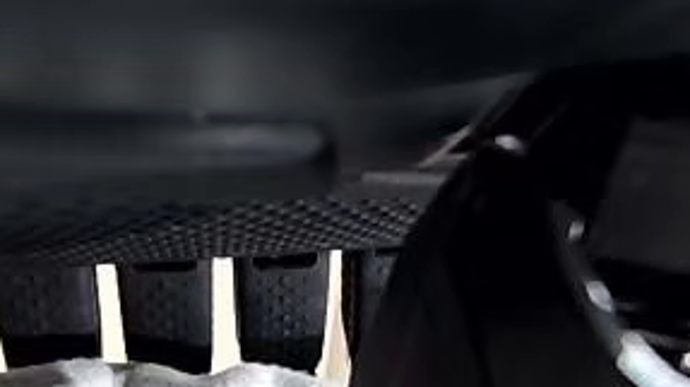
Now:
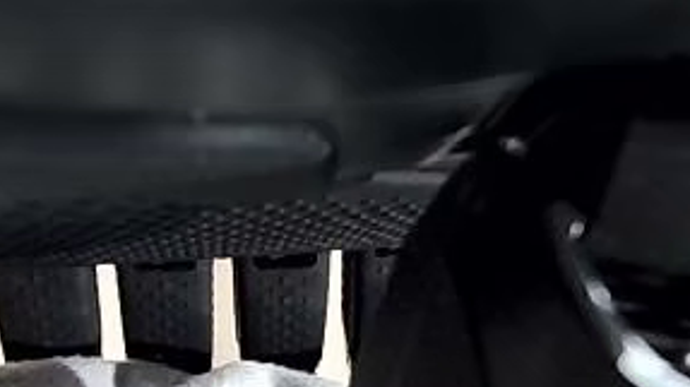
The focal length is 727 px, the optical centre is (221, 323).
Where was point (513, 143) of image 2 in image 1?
on the gripper
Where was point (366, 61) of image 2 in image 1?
on the gripper
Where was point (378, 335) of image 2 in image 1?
on the gripper
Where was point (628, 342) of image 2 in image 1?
on the gripper
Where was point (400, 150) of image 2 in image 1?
on the gripper
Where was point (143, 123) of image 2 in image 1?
on the gripper
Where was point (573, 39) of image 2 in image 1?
on the gripper
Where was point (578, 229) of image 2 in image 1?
on the gripper
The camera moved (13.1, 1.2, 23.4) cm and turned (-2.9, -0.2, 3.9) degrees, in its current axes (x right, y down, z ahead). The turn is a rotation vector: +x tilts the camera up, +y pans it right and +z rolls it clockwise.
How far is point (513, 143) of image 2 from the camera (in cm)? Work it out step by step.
In image 1: it moves with the camera, so can't triangulate
Estimated depth ≈ 5.9 cm
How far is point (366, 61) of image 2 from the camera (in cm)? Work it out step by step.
In image 1: it moves with the camera, so can't triangulate
Estimated depth ≈ 5.6 cm
